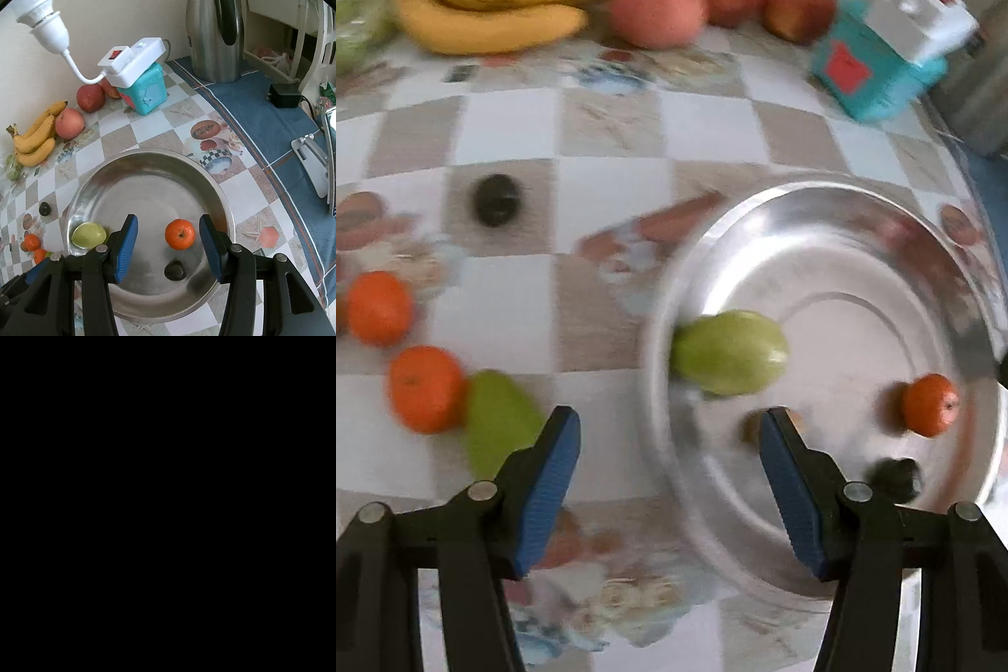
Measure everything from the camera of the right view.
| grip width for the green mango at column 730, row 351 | 38 mm |
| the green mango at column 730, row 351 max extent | 53 mm |
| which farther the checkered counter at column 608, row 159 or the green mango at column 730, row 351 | The checkered counter |
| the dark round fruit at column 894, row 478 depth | 179 mm |
